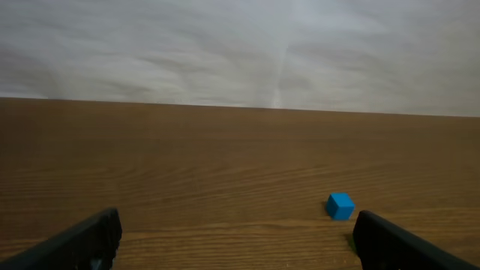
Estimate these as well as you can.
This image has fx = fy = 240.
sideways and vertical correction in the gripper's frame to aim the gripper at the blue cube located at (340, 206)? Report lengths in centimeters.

13.5 centimeters right, then 16.4 centimeters down

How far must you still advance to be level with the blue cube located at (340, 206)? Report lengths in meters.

0.195 meters

